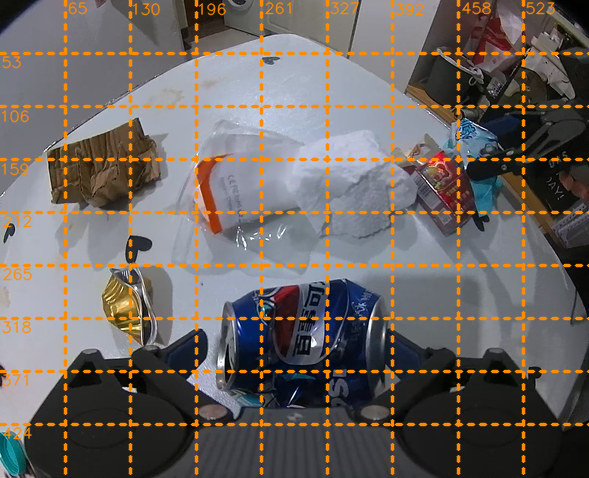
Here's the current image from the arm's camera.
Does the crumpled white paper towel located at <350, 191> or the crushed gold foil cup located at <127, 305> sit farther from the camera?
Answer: The crumpled white paper towel.
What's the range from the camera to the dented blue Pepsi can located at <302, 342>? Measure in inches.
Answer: Around 4.8 inches.
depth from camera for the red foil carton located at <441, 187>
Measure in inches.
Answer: Around 8.0 inches.
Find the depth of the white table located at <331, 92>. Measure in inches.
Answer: Around 11.0 inches.
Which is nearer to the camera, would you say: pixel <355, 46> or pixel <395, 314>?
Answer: Pixel <395, 314>.
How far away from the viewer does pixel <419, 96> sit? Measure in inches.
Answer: Around 43.2 inches.
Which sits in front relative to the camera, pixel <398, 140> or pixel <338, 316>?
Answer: Pixel <338, 316>.
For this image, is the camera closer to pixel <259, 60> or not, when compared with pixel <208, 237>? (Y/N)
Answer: N.
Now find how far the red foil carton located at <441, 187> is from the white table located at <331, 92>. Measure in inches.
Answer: Around 7.1 inches.
